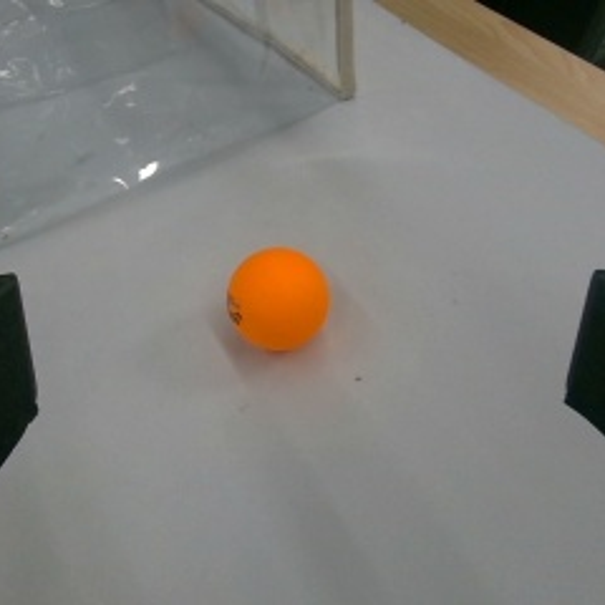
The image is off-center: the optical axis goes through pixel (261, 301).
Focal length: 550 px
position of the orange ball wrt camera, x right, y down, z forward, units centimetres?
0.6, -0.5, 20.1
